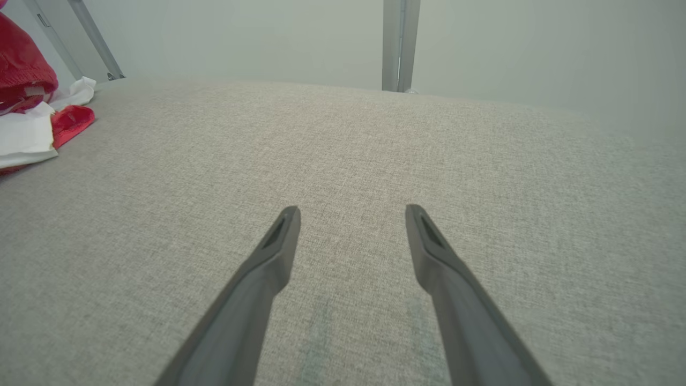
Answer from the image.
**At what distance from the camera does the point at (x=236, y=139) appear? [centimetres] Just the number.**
25.3

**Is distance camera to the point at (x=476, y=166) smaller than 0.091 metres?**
No.

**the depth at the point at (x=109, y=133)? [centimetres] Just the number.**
28.6

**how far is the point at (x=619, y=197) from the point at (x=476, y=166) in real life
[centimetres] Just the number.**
9.8

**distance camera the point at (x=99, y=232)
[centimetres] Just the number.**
18.2

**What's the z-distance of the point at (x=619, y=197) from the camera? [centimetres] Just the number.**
17.7

